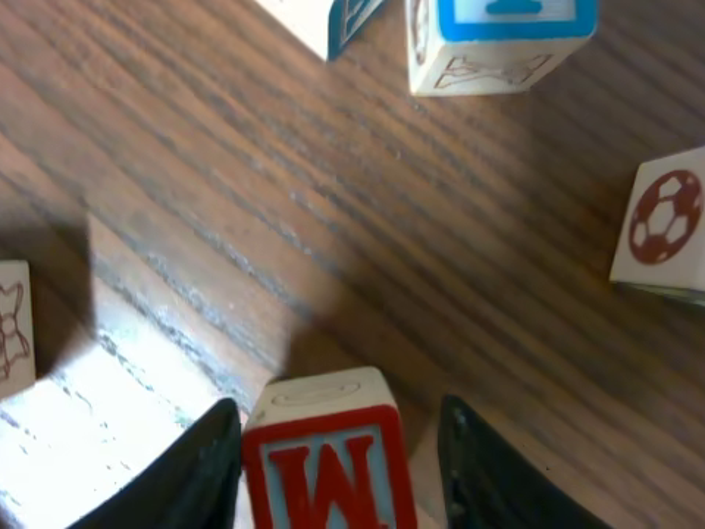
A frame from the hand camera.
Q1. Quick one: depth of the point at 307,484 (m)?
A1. 0.086 metres

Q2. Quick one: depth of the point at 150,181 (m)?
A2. 0.114 metres

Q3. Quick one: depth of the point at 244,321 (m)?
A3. 0.116 metres

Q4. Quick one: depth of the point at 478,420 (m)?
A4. 0.083 metres

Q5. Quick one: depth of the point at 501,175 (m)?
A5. 0.119 metres

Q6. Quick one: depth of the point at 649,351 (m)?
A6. 0.122 metres

